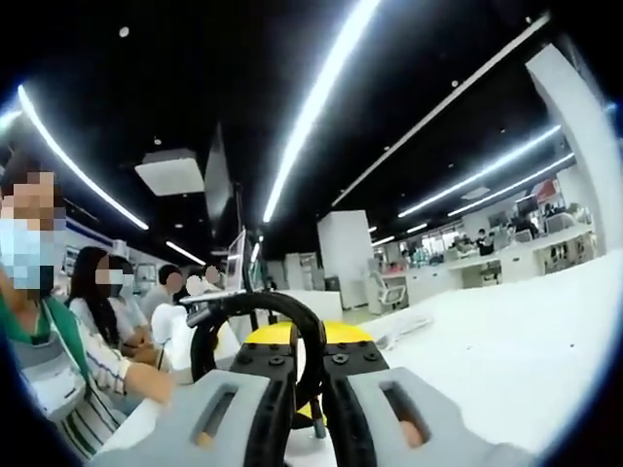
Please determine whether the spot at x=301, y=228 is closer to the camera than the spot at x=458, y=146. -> No
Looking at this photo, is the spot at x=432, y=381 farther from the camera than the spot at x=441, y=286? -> No
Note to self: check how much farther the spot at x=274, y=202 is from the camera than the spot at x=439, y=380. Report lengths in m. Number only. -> 3.97
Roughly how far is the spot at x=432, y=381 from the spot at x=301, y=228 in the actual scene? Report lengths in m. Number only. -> 5.46
